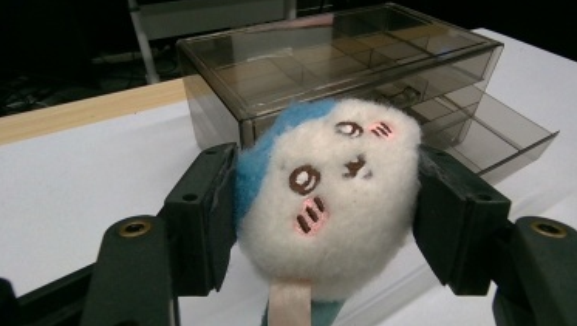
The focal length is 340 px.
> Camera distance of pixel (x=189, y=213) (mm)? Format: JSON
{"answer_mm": 70}
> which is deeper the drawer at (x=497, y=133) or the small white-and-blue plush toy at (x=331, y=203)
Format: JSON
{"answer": "drawer"}
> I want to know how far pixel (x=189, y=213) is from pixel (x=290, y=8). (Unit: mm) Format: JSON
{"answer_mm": 1789}
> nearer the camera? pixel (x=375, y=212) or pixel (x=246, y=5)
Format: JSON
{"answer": "pixel (x=375, y=212)"}
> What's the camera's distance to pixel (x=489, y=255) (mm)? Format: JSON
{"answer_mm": 71}
